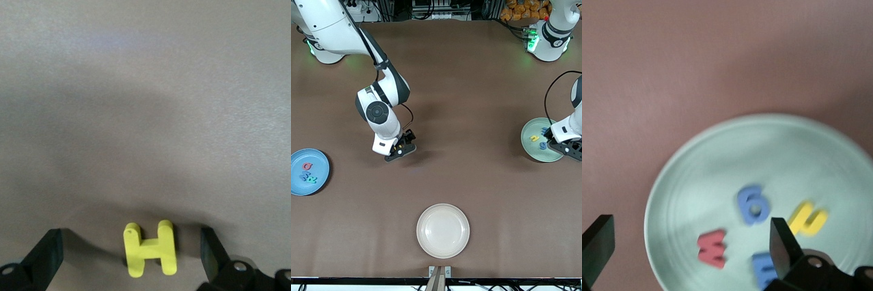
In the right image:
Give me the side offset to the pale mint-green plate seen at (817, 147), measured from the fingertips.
My estimate is 9.7 cm to the right.
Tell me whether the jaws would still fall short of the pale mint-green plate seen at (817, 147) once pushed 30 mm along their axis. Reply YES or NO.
YES
